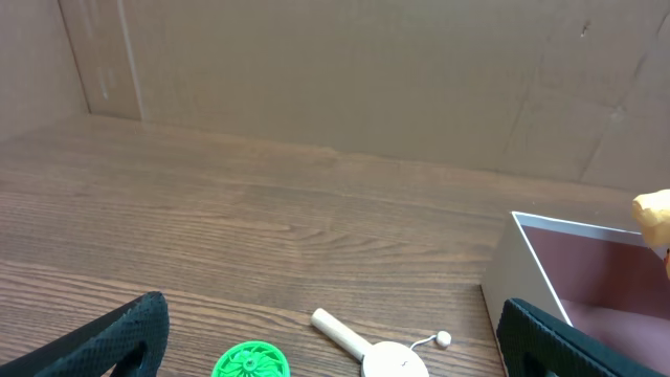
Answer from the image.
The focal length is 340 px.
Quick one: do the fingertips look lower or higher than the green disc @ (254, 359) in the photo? The fingertips are higher in the photo.
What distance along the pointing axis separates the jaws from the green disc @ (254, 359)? Projected onto the approach axis, the distance from the fingertips to the green disc @ (254, 359) comes to 87 millimeters.
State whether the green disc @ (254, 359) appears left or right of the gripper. In this image, the green disc @ (254, 359) sits on the gripper's left.
